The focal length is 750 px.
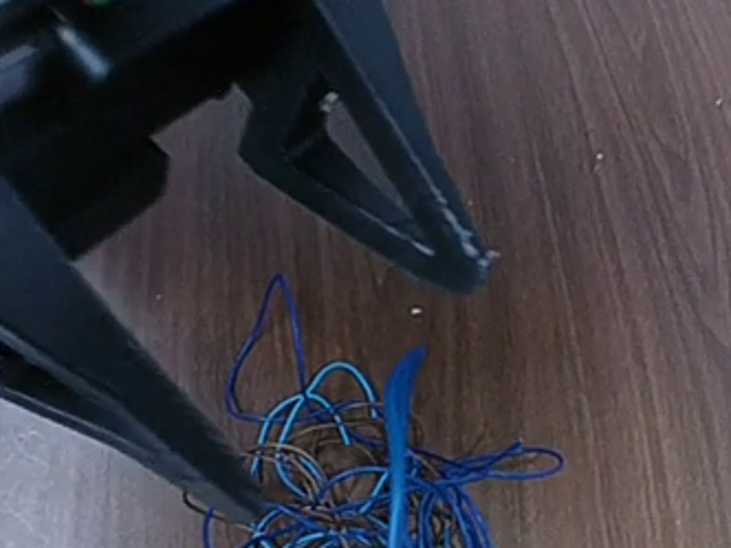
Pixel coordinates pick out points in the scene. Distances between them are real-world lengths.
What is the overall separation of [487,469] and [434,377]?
5.4cm

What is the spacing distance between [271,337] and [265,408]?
0.04m

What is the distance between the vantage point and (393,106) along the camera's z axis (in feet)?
0.51

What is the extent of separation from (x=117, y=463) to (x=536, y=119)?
306 mm

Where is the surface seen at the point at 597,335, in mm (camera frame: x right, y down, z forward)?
(125, 35, 391)

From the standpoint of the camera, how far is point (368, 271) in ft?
1.29

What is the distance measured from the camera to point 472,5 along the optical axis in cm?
46.8

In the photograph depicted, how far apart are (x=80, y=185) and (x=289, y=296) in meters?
0.23

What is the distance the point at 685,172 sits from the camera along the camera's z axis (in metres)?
0.43

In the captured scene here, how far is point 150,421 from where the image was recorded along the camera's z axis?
0.386 ft

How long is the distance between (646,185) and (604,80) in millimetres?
78

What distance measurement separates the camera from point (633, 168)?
432mm

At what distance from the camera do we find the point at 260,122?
187 mm

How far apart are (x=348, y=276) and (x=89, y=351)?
28.0cm

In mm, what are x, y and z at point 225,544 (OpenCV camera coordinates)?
(-66, 129, 335)

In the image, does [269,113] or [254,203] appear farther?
[254,203]

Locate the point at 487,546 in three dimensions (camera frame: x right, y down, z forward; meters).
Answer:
(0.058, 0.133, 0.344)

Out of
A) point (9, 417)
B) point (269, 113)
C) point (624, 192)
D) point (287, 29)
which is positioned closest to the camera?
point (287, 29)

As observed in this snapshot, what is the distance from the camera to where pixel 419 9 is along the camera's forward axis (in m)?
0.46

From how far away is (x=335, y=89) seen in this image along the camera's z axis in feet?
0.53

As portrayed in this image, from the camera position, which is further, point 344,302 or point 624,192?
point 624,192

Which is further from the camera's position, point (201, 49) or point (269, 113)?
point (269, 113)

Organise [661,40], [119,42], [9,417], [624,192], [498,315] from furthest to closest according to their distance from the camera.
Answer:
1. [661,40]
2. [624,192]
3. [498,315]
4. [9,417]
5. [119,42]
